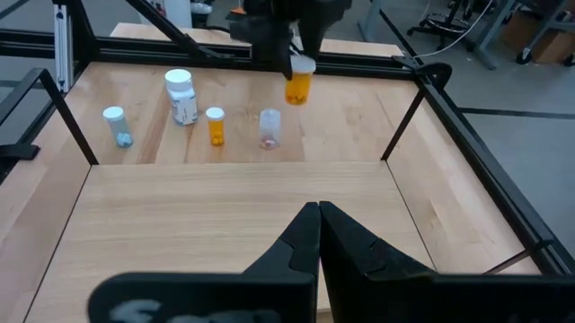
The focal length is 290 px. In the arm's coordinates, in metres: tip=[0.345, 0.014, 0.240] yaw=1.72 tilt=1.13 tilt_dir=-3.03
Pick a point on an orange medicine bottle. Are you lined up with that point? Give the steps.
Orange medicine bottle: at (298, 82)
Going straight down, the gripper lands: below the image
Offset right in the image ≈ 0.016 m
Offset up in the image ≈ 0.342 m
Image right, in the arm's axes = (cos(yaw), sin(yaw)) = (cos(1.72), sin(1.72)) = (-0.149, 0.989)
Image up, in the arm's axes = (-sin(yaw), cos(yaw)) = (-0.989, -0.149)
Move = offset right × image right + offset up × image up = 0.016 × (-0.149, 0.989) + 0.342 × (-0.989, -0.149) = (-0.341, -0.035) m
Target = tip + move = (0.345, 0.014) + (-0.341, -0.035) = (0.004, -0.021) m
Length of the move = √((-0.341)² + (-0.035)²) = 0.343 m
Lined up (within 0.02 m)? 0.343 ≥ 0.02, so no
